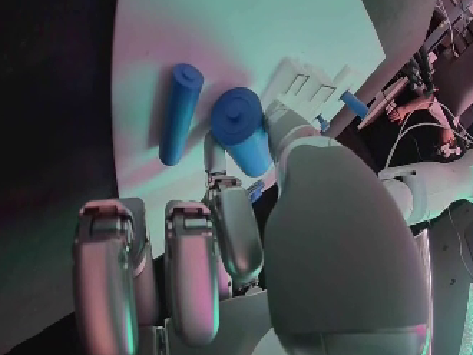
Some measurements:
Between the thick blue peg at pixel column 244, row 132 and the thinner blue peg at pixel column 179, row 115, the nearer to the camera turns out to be the thinner blue peg.
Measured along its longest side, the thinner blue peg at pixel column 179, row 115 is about 1.9 in.
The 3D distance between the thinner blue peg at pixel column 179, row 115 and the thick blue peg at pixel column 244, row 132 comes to 1.8 in.
